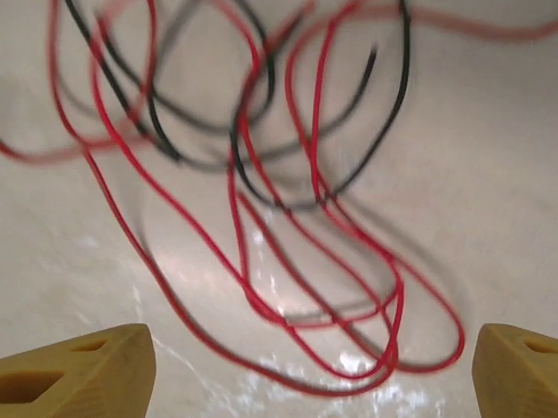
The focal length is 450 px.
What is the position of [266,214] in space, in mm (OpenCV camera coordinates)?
(-6, 2, 231)

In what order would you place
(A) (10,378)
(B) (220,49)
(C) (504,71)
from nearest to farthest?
1. (A) (10,378)
2. (C) (504,71)
3. (B) (220,49)

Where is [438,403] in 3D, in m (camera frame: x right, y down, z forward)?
(0.083, 0.101, 0.232)

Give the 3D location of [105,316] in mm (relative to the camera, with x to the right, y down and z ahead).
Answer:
(-96, 60, 260)

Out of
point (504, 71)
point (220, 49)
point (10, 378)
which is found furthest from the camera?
point (220, 49)

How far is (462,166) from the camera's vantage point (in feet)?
0.683

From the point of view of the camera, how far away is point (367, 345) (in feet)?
0.767

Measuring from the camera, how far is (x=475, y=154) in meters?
0.206

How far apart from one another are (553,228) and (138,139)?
0.691 ft

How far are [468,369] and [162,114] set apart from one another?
0.202 metres

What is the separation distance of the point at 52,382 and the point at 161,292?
178 mm

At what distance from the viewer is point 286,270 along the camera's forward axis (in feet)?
0.770

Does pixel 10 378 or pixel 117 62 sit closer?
pixel 10 378

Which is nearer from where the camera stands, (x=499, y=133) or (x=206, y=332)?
(x=499, y=133)

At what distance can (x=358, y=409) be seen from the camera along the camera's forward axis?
0.792ft

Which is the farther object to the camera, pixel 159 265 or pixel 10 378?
pixel 159 265

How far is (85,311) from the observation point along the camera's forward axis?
0.861ft

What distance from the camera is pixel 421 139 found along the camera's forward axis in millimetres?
210

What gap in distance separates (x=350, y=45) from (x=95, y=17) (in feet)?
0.428

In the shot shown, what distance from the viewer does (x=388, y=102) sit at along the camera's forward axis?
8.24 inches

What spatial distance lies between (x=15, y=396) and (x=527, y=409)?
0.276 ft

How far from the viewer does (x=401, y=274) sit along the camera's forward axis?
0.733 ft

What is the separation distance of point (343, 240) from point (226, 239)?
61 millimetres
